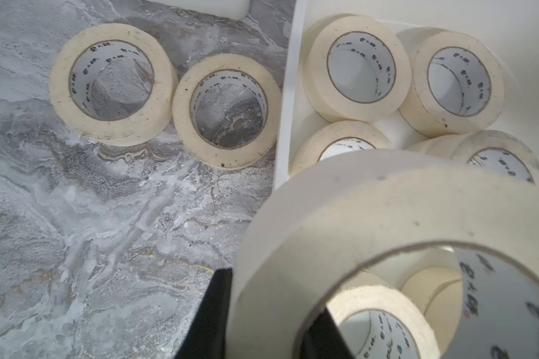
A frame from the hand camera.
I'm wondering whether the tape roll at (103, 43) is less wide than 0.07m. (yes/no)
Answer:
no
